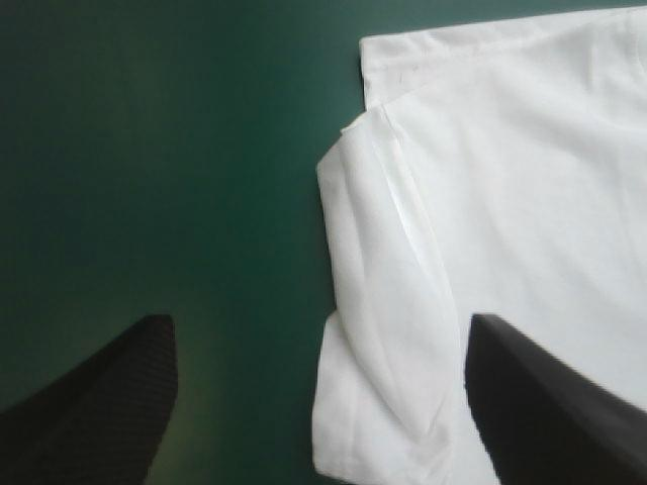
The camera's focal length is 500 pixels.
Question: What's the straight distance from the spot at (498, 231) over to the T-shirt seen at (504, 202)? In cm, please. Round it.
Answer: 2 centimetres

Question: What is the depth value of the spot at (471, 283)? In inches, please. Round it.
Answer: 12 inches

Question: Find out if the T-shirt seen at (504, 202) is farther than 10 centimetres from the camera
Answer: yes

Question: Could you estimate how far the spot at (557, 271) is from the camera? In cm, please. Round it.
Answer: 31 centimetres

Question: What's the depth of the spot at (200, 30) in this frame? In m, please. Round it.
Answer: 0.34 metres

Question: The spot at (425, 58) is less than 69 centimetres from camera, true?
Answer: yes

